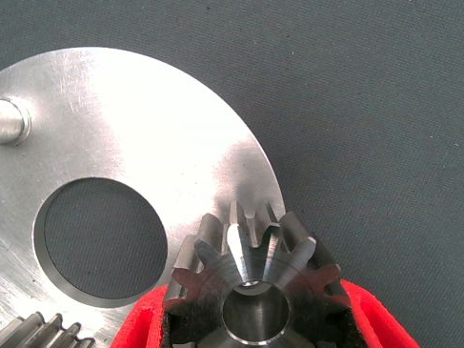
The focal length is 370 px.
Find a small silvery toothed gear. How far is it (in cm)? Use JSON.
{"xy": [256, 294], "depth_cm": 9.1}
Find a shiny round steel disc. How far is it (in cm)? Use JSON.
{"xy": [118, 115], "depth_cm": 12.6}
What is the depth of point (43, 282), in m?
0.144
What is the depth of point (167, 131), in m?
0.126
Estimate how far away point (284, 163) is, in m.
0.132
